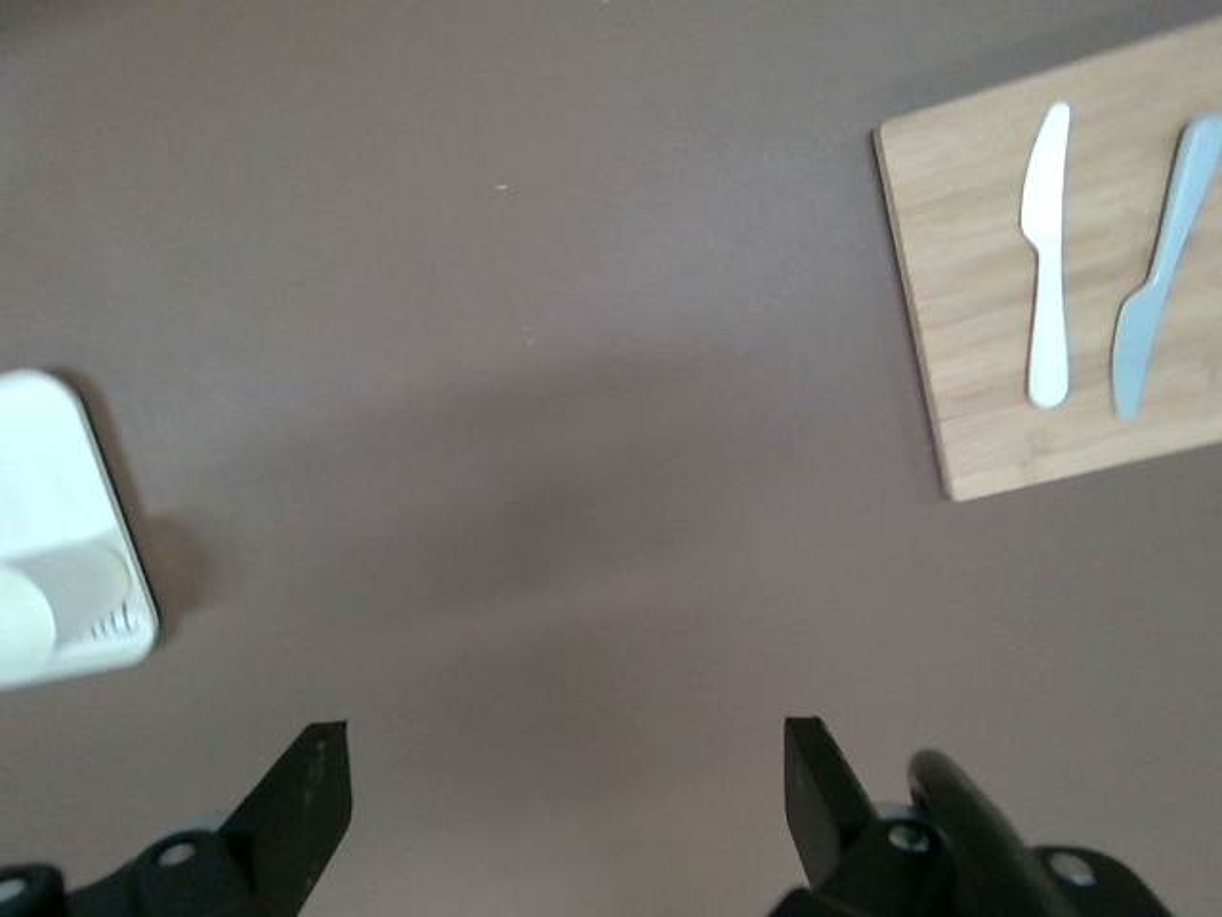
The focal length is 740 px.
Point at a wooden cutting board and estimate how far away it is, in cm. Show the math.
Position in the image: (951, 161)
Edge pixels: (1046, 73), (1125, 460)
Size in pixels = √((1125 - 1046)² + (460 - 73)²) = 395 px
Physical size ≈ 23.7 cm
Depth = focal length × physical size / size in pixels = 740 × 23.7 / 395 = 44.4 cm
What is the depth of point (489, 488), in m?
0.509
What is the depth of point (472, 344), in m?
0.490
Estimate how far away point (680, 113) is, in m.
0.451
